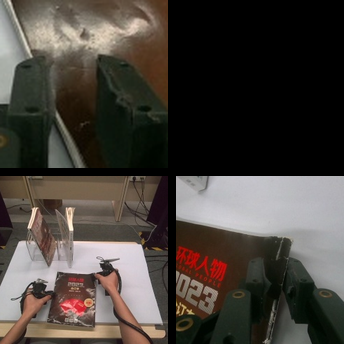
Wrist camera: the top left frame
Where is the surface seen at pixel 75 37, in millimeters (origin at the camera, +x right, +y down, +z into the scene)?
(-3, -15, 110)

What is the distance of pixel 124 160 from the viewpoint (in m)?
0.079

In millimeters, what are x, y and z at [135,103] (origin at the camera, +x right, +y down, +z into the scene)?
(11, 4, 77)

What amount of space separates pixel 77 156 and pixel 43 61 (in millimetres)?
28

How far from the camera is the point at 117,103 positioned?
80 mm

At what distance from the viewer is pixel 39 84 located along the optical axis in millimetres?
82

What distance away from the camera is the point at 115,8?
0.121 m

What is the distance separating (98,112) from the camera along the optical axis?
0.318 ft

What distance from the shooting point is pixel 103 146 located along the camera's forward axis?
0.307 ft

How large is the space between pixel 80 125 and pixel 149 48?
3.8cm

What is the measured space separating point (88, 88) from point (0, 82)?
3.0 centimetres

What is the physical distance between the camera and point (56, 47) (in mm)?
105

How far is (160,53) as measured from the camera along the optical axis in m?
0.121

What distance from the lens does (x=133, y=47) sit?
11.8cm

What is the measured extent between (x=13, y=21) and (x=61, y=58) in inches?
0.82

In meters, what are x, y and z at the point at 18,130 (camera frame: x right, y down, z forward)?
(-0.013, 0.009, 0.070)
